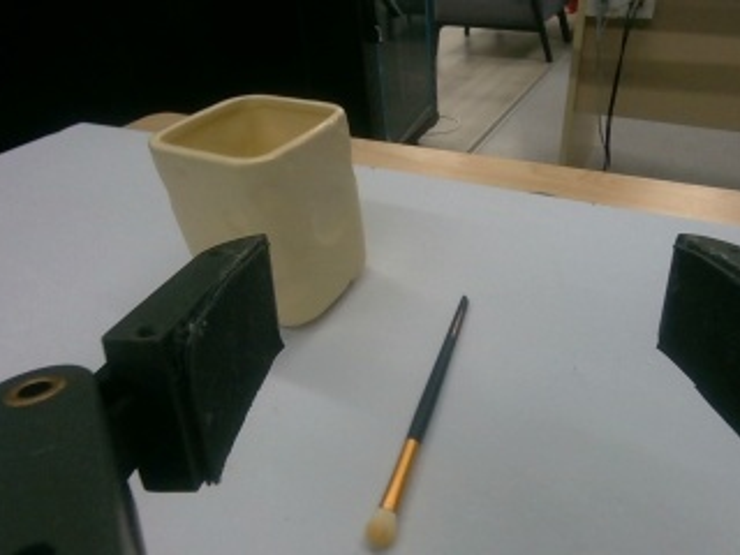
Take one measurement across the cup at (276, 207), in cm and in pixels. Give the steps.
Actual size ≈ 13.9 cm
Opposite edges: (233, 97), (319, 314)
Size in the image = √((319 - 233)² + (314 - 97)²) = 233 px
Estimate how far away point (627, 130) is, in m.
2.295
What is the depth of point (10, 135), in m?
1.105
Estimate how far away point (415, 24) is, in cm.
184.9
